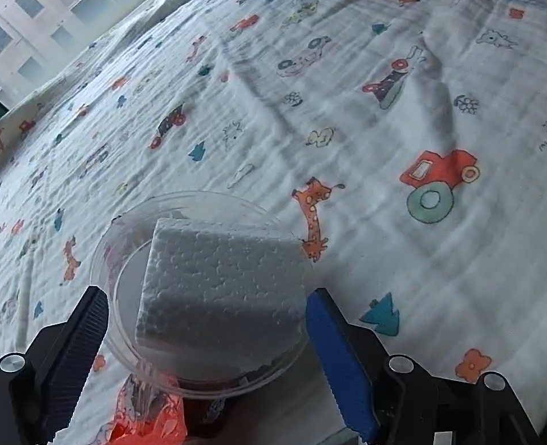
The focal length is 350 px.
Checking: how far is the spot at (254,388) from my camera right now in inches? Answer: 5.1in.
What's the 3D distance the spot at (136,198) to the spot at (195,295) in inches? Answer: 6.7in.
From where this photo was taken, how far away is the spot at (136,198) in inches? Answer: 10.3in.
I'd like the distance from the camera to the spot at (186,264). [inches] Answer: 5.0in.
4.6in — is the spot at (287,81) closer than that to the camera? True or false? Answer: False.
